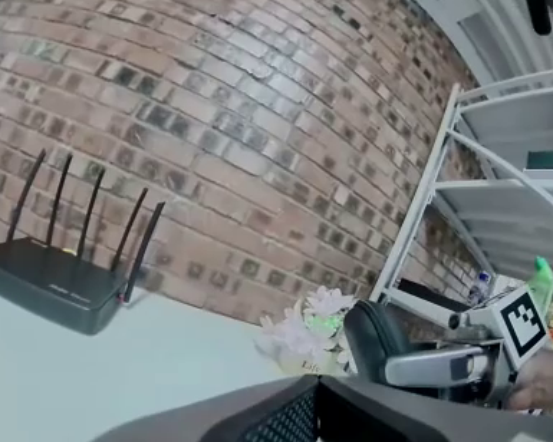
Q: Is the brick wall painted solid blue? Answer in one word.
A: No
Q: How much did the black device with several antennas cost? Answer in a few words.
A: The photo can't tell that.
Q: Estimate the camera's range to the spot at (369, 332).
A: Roughly 6.6 in from the viewpoint.
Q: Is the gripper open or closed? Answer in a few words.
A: Can't tell for sure from this view.
